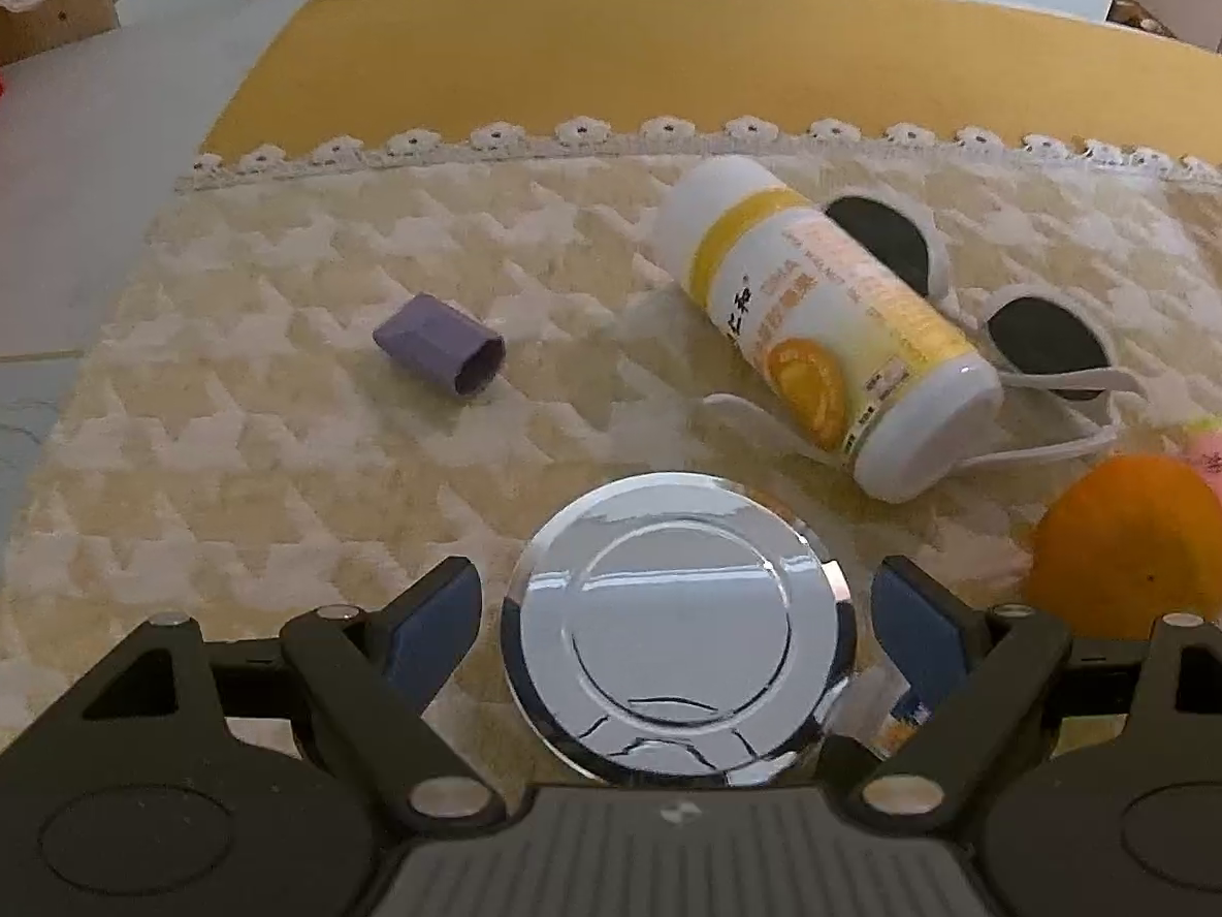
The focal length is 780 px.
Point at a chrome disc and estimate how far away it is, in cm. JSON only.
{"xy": [676, 632], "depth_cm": 14.3}
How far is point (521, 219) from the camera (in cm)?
26.3
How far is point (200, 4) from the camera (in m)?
0.54
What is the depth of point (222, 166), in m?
0.28
